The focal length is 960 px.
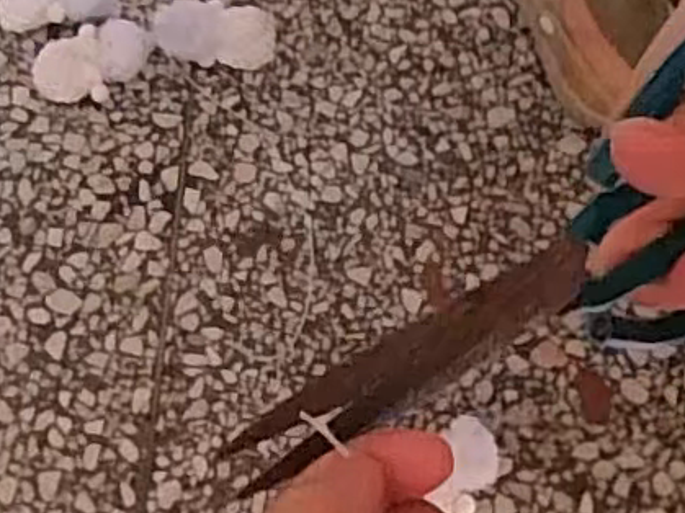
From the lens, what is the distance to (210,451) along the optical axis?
2.023 ft

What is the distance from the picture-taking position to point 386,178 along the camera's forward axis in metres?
0.674

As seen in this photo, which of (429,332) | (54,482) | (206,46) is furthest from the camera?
(206,46)

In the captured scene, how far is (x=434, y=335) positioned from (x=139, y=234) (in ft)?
1.442

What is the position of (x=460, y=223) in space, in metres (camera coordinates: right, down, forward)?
(0.080, -0.023, 0.669)

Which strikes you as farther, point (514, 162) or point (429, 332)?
point (514, 162)

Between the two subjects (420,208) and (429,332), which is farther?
(420,208)

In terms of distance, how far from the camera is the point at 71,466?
23.91 inches

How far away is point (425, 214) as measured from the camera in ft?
2.192

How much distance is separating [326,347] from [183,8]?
25.4cm

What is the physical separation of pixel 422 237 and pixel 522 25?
7.19 inches

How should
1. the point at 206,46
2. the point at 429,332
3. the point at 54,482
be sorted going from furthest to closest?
the point at 206,46
the point at 54,482
the point at 429,332

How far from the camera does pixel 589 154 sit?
0.699 metres

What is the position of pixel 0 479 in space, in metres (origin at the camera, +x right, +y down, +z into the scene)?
(-0.218, 0.143, 0.602)

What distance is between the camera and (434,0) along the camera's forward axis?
2.343ft

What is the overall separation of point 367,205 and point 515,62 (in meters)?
0.156

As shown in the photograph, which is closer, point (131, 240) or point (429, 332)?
point (429, 332)

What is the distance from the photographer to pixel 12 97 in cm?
66.8

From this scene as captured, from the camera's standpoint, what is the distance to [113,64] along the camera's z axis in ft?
2.135

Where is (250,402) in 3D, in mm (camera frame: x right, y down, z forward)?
(-60, 95, 624)

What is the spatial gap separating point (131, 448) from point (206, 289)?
0.114 metres

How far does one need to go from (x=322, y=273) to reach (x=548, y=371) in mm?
160

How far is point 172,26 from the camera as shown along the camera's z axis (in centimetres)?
65.4
